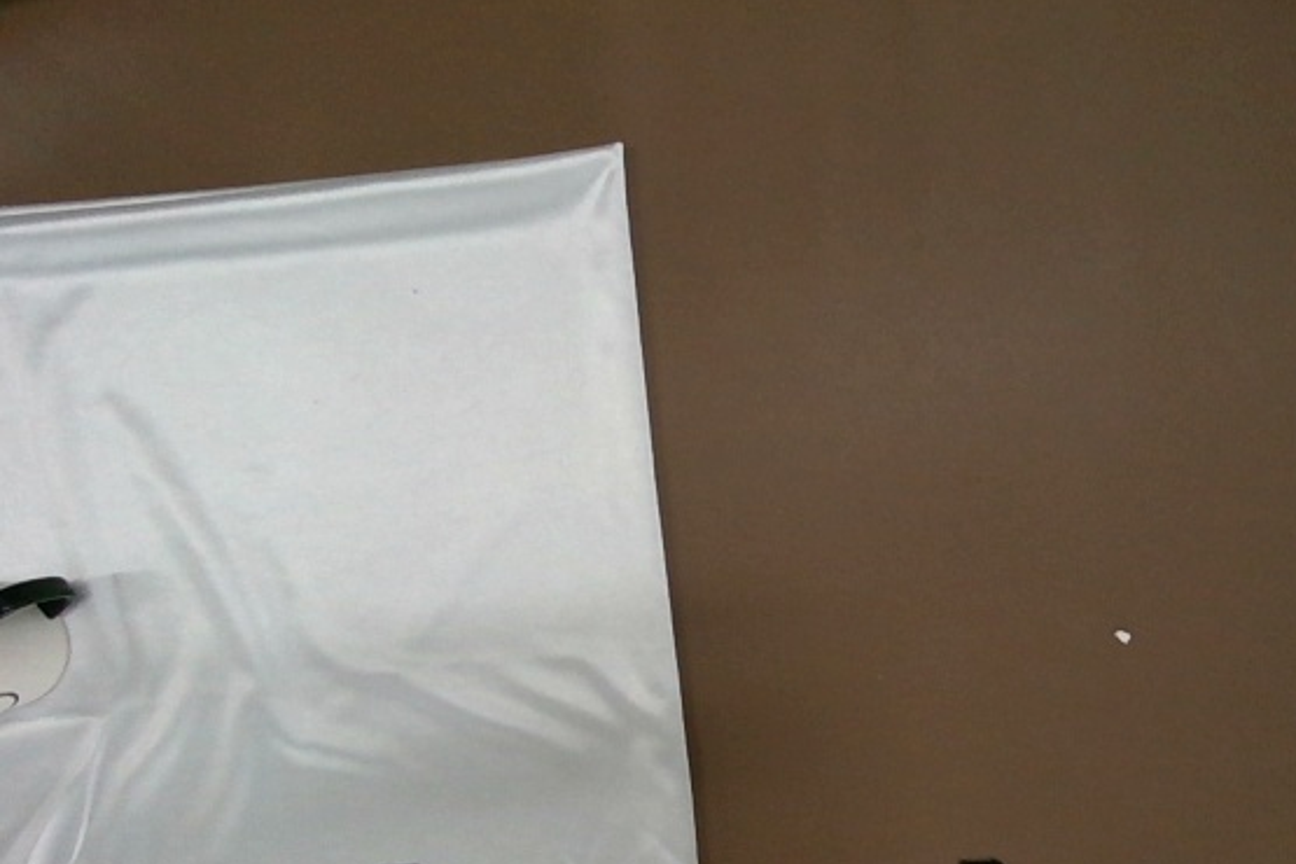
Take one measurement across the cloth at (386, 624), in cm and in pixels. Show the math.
Physical size ≈ 42.6 cm
Opposite edges: (68, 624), (669, 624)
Size in the image = 669 − 68 = 601 px
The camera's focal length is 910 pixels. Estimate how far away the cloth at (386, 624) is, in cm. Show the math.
Distance from the camera = focal length × physical size ÷ size in the image = 910 × 42.6 ÷ 601 = 64.5 cm
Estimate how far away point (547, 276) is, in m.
0.595
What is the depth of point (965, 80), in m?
0.571
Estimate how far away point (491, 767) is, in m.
0.628
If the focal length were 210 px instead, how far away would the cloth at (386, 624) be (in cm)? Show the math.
Distance from the camera = focal length × physical size ÷ size in the image = 210 × 42.6 ÷ 601 = 14.9 cm
